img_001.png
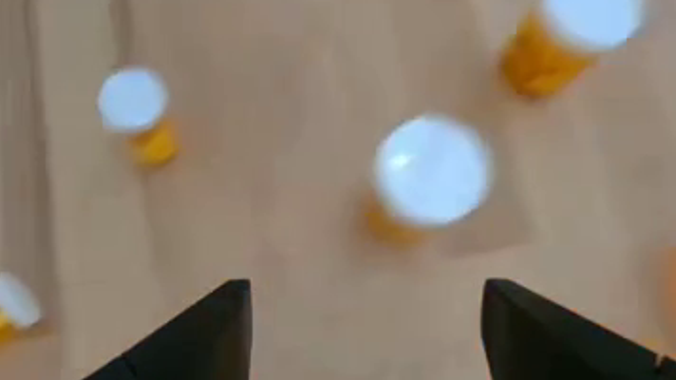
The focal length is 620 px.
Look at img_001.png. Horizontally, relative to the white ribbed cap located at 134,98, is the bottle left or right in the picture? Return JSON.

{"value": "left"}

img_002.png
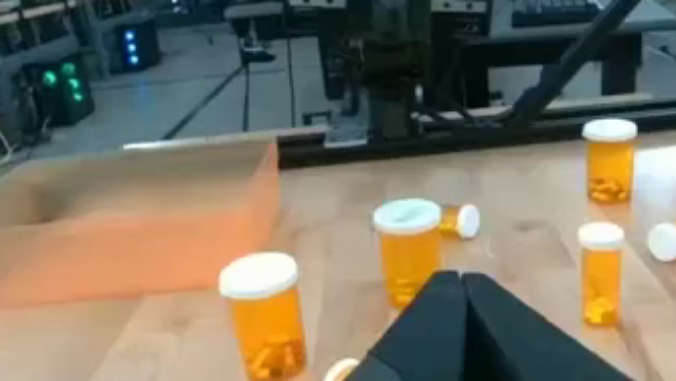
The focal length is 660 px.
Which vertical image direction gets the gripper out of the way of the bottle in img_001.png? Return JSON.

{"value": "up"}

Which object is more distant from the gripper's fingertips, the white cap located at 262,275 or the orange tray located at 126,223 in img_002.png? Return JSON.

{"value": "orange tray"}

